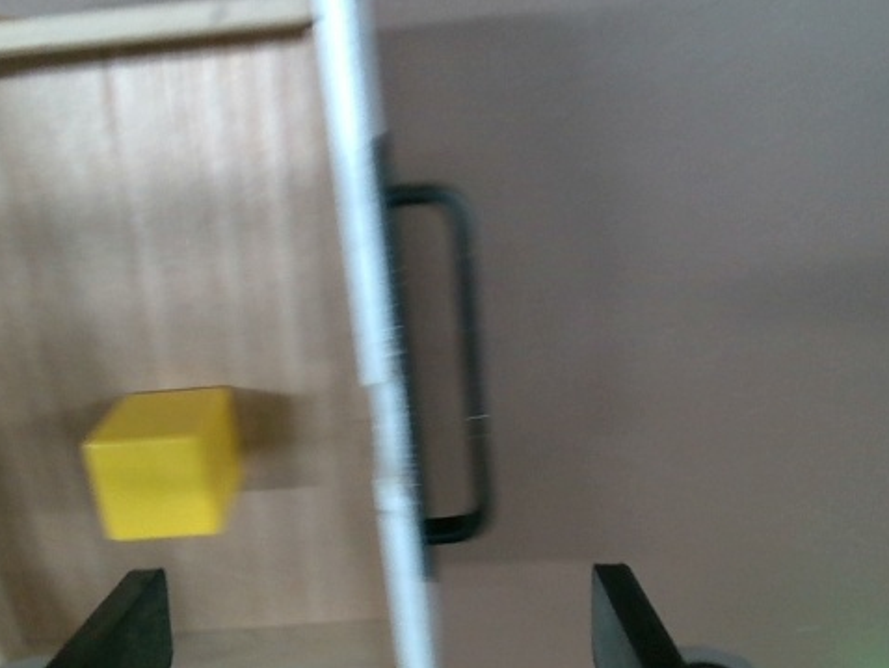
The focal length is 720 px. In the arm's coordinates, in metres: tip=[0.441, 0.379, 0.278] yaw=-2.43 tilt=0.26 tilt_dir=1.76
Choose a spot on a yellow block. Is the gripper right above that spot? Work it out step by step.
Yellow block: pixel (160, 453)
Spot straight below the gripper: (467, 258)
Error right in the picture ≈ -0.110 m
Error up in the picture ≈ -0.036 m
Picture right, in the arm's axes = (cos(yaw), sin(yaw)) = (cos(-2.43), sin(-2.43)) = (-0.757, -0.653)
Picture up, in the arm's axes = (-sin(yaw), cos(yaw)) = (0.653, -0.757)
Move = error right × picture right + error up × picture up = -0.110 × (-0.757, -0.653) + (-0.036) × (0.653, -0.757) = (0.060, 0.099) m
Goal = tip + move = (0.441, 0.379) + (0.060, 0.099) = (0.501, 0.478) m
Length of the move = √(0.060² + 0.099²) = 0.116 m
Lined up (within 0.02 m)? 0.116 ≥ 0.02, so no
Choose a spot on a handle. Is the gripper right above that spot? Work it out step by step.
Handle: pixel (443, 531)
Spot straight below the gripper: (467, 258)
Error right in the picture ≈ -0.001 m
Error up in the picture ≈ -0.097 m
Picture right, in the arm's axes = (cos(yaw), sin(yaw)) = (cos(-2.43), sin(-2.43)) = (-0.757, -0.653)
Picture up, in the arm's axes = (-sin(yaw), cos(yaw)) = (0.653, -0.757)
Move = error right × picture right + error up × picture up = -0.001 × (-0.757, -0.653) + (-0.097) × (0.653, -0.757) = (-0.063, 0.074) m
Goal = tip + move = (0.441, 0.379) + (-0.063, 0.074) = (0.378, 0.453) m
Length of the move = √((-0.063)² + 0.074²) = 0.097 m
Lined up (within 0.02 m)? 0.097 ≥ 0.02, so no
